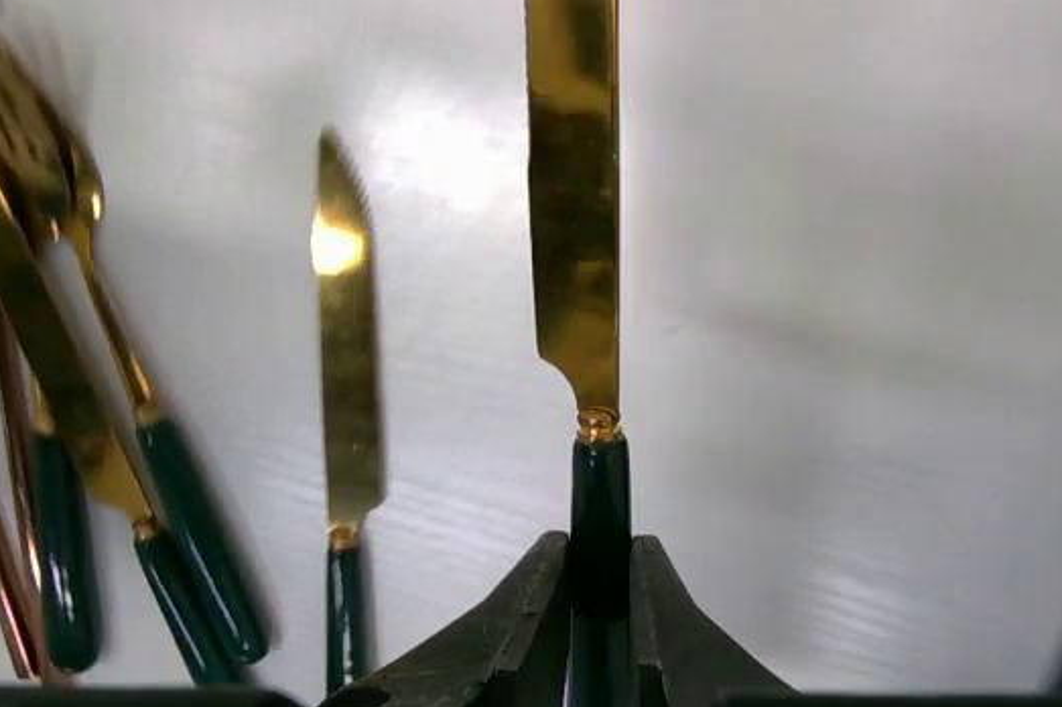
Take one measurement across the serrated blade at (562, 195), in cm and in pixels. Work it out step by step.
Actual span: about 1.3 cm
Edges: (530, 196), (615, 195)
Apparent span = sqrt((615 - 530)^2 + (196 - 195)^2) = 85 px
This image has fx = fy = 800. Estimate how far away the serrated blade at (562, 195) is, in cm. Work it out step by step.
Distance = focal length * actual span / apparent span = 800 * 1.3 / 85 = 12.2 cm
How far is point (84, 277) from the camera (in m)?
0.220
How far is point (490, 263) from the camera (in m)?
0.213
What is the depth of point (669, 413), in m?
0.222
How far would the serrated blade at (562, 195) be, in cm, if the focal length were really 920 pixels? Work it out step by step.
Distance = focal length * actual span / apparent span = 920 * 1.3 / 85 = 14.1 cm
